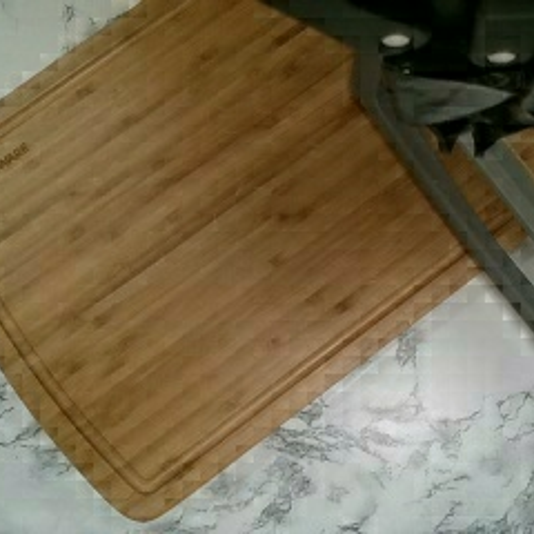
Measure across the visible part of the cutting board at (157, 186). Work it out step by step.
Physical span ≈ 29.4 cm
Endpoints: (65, 57), (309, 399)
Apparent span = √((309 - 65)² + (399 - 57)²) = 420 px
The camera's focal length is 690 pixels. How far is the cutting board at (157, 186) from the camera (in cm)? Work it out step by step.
Distance from the camera = focal length · physical span / apparent span = 690 · 29.4 / 420 = 48.3 cm
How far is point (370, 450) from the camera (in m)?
0.449
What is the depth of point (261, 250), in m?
0.454
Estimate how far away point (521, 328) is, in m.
0.460
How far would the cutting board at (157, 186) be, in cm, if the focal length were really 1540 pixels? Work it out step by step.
Distance from the camera = focal length · physical span / apparent span = 1540 · 29.4 / 420 = 107.8 cm
